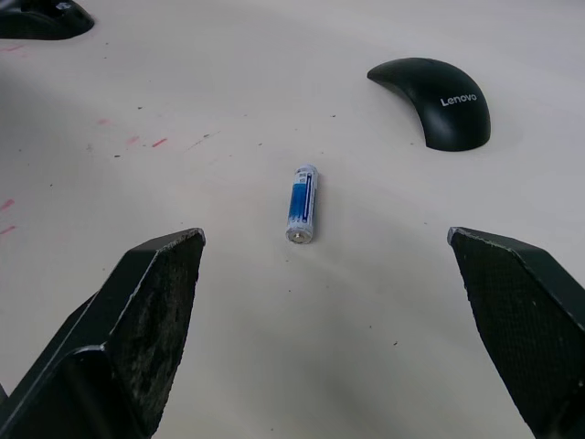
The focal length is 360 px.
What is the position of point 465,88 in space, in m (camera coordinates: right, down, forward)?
(0.116, -0.085, 0.241)

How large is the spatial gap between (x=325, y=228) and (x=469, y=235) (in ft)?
0.339

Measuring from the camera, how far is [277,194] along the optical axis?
208 mm

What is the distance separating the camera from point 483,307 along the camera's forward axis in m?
0.084

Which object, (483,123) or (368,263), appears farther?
(483,123)

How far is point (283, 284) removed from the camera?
16.9cm

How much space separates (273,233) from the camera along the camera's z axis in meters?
0.190

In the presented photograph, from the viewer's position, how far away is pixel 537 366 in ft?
0.213

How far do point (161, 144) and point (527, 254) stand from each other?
226 millimetres

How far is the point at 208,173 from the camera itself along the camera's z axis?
8.72 inches

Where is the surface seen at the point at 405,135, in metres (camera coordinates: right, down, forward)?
(0.076, -0.053, 0.244)

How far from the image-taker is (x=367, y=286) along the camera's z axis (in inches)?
6.53

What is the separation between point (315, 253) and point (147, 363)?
0.404ft

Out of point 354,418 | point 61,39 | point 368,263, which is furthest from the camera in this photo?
point 61,39

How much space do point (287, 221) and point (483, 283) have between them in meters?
0.112

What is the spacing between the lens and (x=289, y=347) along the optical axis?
14.2cm

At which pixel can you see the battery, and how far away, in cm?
(303, 203), 18.8 cm

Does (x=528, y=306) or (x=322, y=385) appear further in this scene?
(x=322, y=385)
